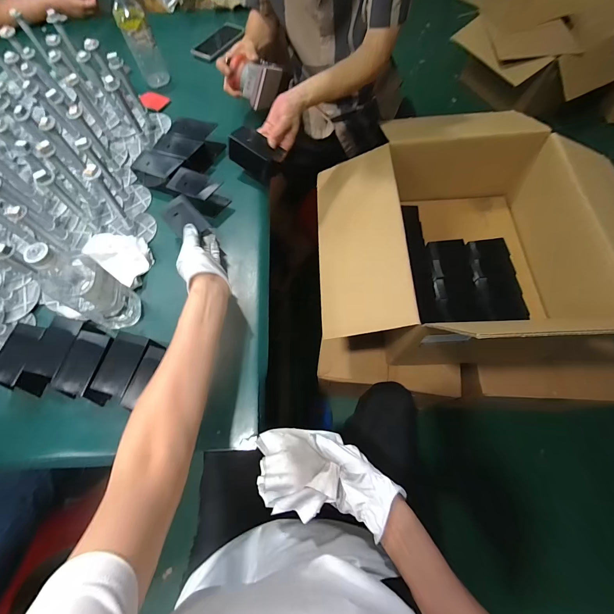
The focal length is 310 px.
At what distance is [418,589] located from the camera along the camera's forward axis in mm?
362

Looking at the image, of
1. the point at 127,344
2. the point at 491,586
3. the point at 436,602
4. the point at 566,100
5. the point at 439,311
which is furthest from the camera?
the point at 566,100

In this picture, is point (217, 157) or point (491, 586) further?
point (491, 586)

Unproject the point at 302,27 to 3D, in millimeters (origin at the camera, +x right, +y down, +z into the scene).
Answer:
(-11, -681, 750)

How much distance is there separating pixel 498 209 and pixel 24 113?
1.153 m

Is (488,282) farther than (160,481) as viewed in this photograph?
Yes

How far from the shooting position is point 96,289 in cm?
45.4

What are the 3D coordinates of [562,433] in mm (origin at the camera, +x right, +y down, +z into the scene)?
(815, 403, 984)

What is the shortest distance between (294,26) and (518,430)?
1.451 m

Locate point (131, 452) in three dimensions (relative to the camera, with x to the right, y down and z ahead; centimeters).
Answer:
(-18.6, 15.5, 32.7)

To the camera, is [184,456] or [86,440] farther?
[86,440]

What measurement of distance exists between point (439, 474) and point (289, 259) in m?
1.051

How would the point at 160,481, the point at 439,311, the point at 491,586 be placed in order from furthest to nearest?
the point at 491,586
the point at 439,311
the point at 160,481

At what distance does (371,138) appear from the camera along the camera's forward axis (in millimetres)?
937

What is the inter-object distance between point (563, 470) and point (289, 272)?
1.149 m

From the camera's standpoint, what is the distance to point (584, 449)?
36.48 inches

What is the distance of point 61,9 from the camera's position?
0.971 m

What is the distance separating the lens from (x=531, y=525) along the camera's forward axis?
113.8cm

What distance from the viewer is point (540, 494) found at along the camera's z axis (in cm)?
112.3

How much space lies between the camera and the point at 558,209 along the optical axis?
2.503ft

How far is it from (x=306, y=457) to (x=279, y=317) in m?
0.747

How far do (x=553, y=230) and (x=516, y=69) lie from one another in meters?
1.300

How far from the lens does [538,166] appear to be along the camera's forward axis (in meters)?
0.806
